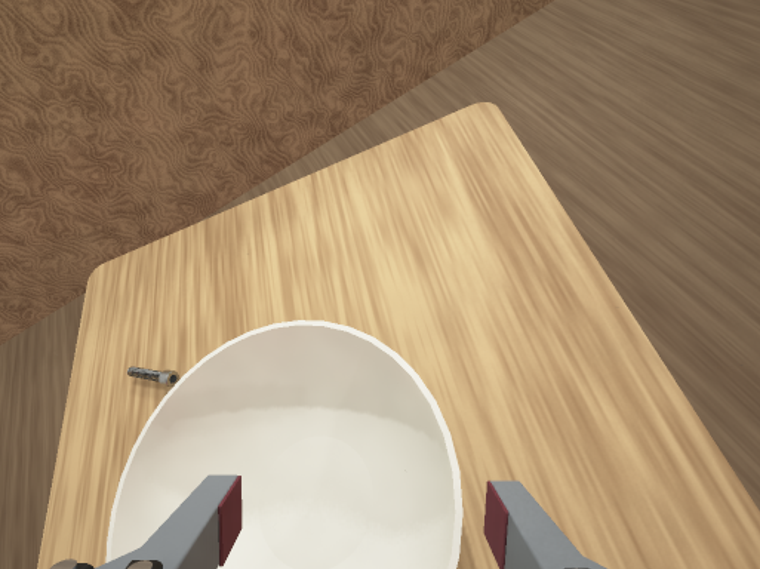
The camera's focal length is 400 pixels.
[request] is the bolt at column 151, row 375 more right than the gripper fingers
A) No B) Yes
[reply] A
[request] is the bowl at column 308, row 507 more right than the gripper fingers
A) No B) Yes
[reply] A
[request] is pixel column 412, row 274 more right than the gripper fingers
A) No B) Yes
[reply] B
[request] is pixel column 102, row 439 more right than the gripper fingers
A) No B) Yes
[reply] A
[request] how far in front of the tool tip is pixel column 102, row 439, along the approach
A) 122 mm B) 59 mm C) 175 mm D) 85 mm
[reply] C
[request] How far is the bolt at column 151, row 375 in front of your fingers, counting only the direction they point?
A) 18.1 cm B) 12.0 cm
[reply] A
